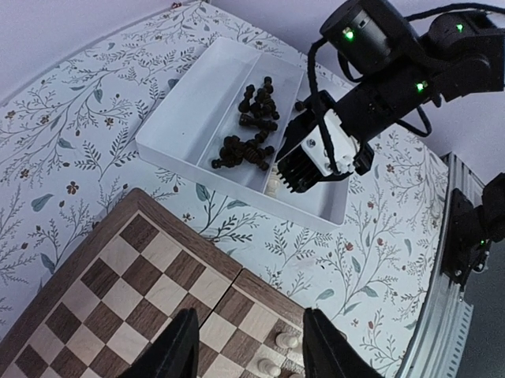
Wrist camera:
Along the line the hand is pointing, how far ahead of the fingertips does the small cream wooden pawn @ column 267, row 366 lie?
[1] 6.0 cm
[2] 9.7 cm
1
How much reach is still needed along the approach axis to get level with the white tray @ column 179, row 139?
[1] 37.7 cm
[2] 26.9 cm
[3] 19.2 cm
2
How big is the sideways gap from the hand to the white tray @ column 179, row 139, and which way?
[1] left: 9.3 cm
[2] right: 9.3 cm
1
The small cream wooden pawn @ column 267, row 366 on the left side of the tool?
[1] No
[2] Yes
1
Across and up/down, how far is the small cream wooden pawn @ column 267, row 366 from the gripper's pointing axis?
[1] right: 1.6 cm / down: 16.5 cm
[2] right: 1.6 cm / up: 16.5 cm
1
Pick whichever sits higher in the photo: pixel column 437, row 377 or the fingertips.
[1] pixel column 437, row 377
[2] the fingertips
2
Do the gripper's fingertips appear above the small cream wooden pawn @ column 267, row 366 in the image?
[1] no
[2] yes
2
